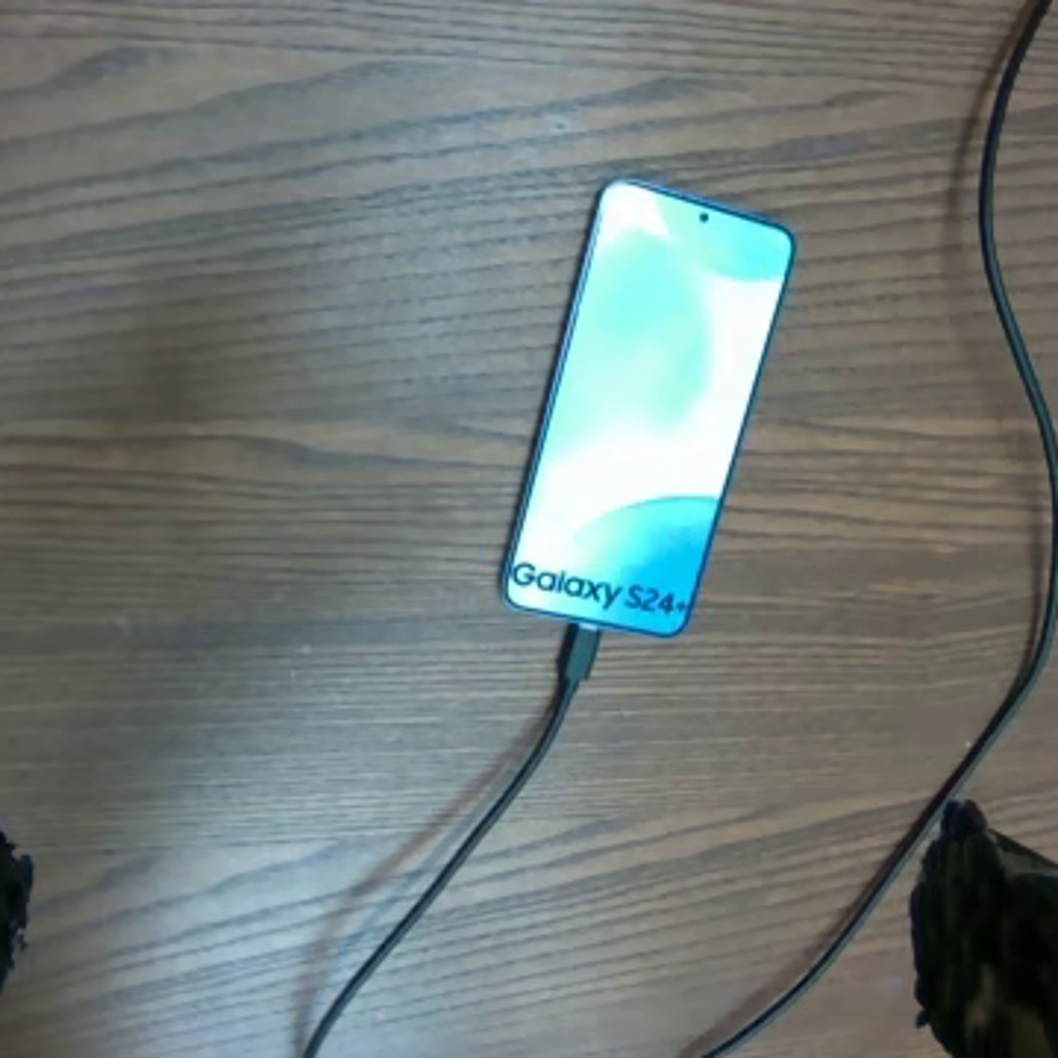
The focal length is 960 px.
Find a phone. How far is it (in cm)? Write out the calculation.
Position in the image: (686, 277)
Edge pixels: (595, 624), (703, 200)
Apparent size = √((703 − 595)² + (624 − 200)²) = 438 px
True size ≈ 15.8 cm
Distance = focal length × true size ÷ apparent size = 960 × 15.8 ÷ 438 = 34.6 cm
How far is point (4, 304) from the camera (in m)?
0.312
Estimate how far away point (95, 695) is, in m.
0.346
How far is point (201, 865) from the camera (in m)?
0.367
